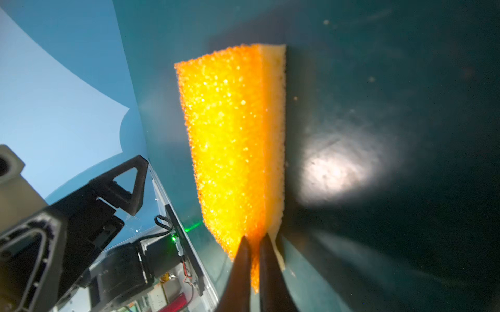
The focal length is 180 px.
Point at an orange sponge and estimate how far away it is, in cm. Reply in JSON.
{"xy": [231, 82], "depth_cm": 7.4}
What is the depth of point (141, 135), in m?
0.557
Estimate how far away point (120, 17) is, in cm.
34.0
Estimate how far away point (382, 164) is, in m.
0.053
